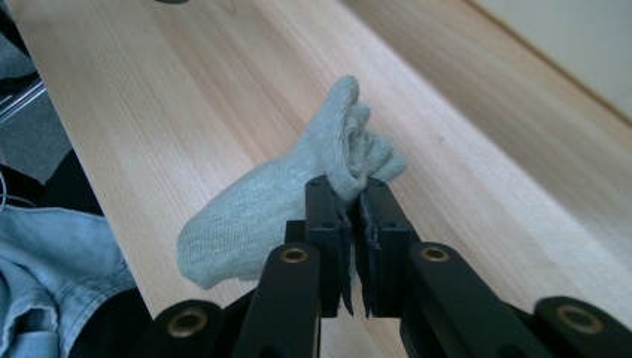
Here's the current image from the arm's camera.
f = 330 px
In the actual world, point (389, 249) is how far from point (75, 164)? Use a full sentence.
The vector from point (389, 249) to point (75, 164) has a length of 12.1 inches.
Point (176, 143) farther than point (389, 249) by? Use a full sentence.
The distance from the camera to point (176, 143) exceeds that to point (389, 249) by 4.3 inches.
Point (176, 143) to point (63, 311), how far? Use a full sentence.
Going straight from point (176, 143) to point (63, 311) covers 5.0 inches.
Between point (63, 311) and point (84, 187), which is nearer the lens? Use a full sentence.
Of point (84, 187) and point (63, 311), the one in front from the camera's view is point (63, 311).
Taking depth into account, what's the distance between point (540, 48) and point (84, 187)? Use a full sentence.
Going straight from point (540, 48) to point (84, 187) covers 12.6 inches.
